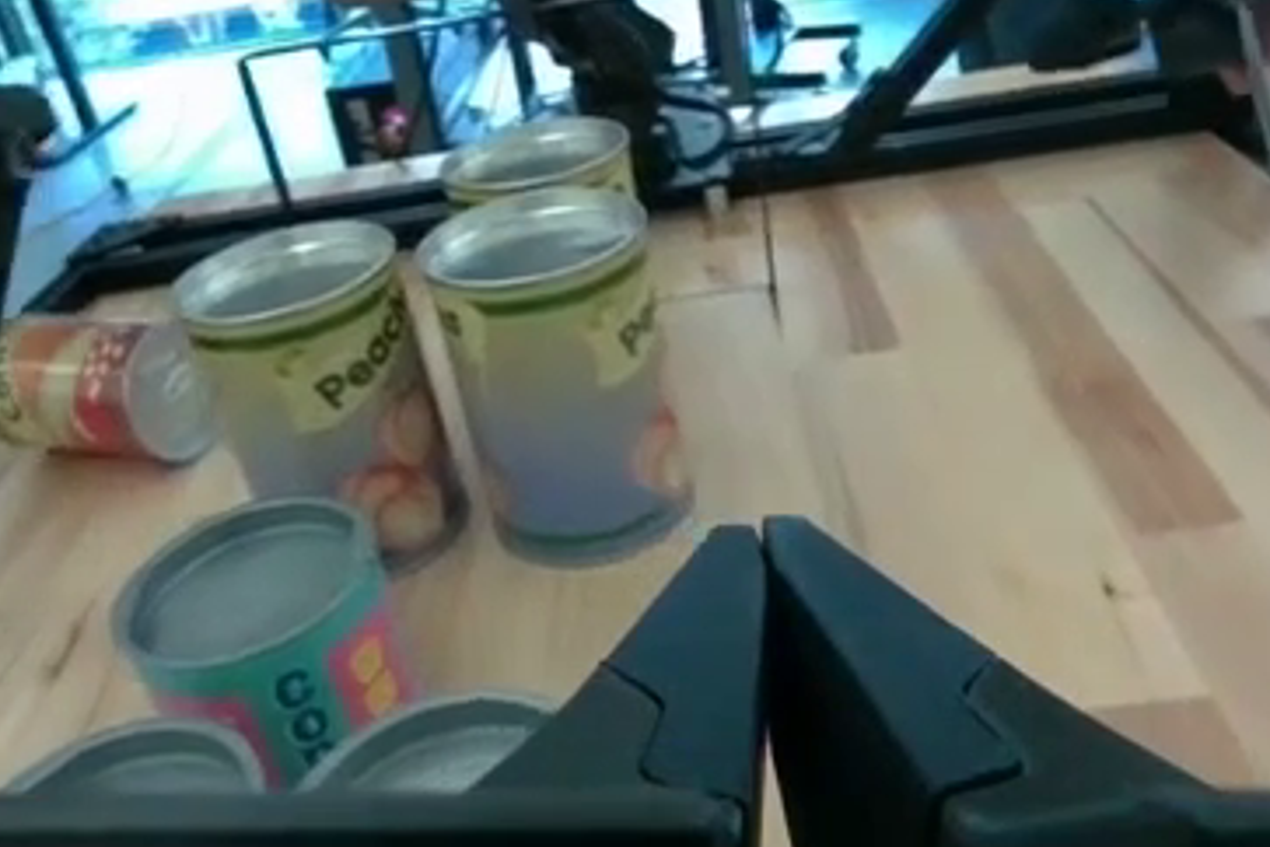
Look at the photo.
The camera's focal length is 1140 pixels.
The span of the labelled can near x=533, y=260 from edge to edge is 5.9cm.
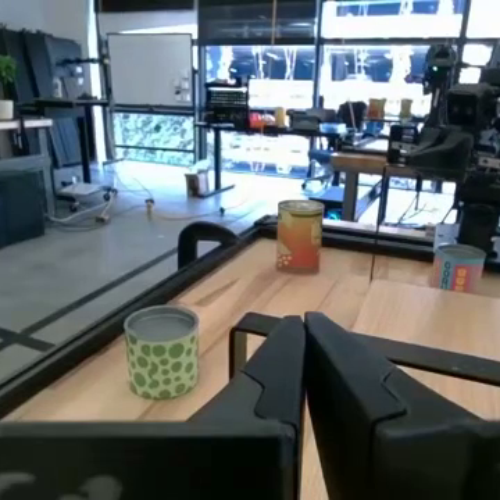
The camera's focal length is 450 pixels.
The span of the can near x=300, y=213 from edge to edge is 6.3cm.
